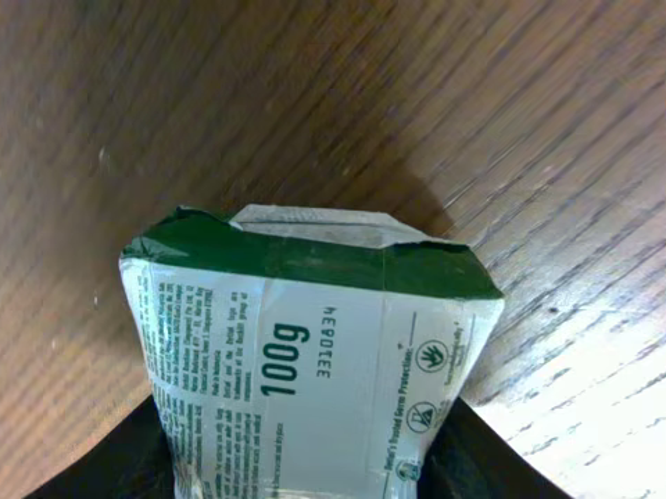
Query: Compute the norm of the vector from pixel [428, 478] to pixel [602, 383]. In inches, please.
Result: I get 2 inches.
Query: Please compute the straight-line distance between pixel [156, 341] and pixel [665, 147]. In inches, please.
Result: My estimate is 3 inches.
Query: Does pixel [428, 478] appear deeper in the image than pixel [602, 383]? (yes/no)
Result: no
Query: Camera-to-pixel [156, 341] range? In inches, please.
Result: 2 inches or so.
